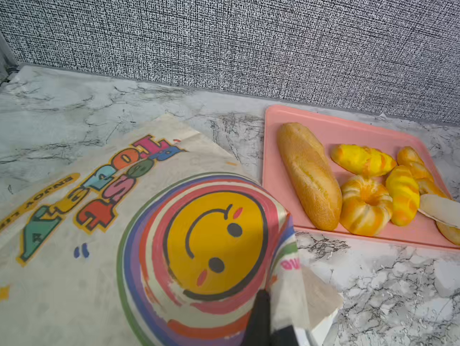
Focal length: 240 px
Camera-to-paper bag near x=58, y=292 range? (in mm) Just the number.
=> 135
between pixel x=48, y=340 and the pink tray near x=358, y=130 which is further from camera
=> pink tray near x=358, y=130
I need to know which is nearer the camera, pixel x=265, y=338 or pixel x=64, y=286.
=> pixel x=265, y=338
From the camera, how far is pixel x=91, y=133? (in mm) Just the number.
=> 412
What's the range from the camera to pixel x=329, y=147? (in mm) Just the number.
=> 455
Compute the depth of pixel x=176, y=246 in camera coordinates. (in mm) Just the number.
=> 130
